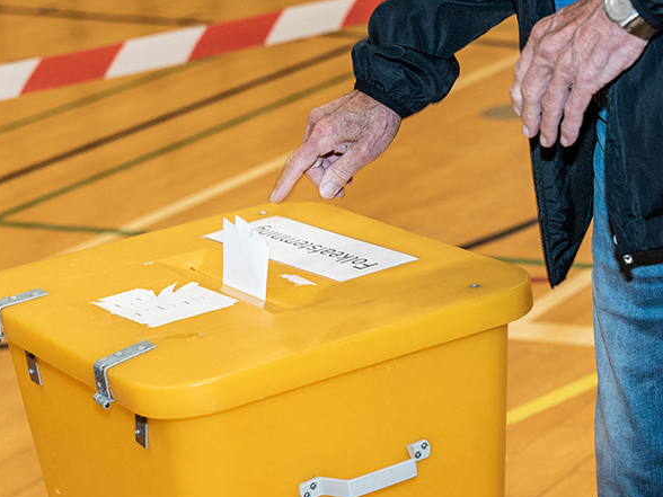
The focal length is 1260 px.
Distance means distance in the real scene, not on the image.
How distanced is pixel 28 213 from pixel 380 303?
2798 millimetres

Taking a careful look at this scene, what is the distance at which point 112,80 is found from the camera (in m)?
5.58

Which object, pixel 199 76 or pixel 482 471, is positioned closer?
pixel 482 471

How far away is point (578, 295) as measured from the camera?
3027mm

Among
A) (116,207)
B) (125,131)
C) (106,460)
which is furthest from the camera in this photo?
(125,131)

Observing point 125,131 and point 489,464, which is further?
point 125,131

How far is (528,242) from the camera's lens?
336cm

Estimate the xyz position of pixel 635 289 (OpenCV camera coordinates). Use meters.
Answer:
(0.32, 0.04, 1.31)

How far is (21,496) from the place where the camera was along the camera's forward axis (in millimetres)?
2357

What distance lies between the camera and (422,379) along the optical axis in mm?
1340

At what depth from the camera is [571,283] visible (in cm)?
310

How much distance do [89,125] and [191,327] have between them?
3675 mm

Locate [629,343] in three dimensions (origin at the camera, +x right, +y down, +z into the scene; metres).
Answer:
(0.32, 0.10, 1.35)

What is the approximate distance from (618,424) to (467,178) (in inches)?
100

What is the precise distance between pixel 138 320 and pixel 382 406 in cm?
27

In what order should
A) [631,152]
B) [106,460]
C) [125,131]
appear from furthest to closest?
[125,131] > [106,460] > [631,152]

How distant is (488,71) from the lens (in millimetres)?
5166

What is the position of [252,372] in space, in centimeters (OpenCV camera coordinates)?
(-8, 12, 121)

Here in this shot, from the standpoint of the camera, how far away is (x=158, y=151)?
4.46m

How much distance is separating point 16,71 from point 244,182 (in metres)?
0.92

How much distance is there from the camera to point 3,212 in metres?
3.98

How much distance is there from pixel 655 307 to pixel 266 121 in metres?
3.48

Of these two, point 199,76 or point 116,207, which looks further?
point 199,76
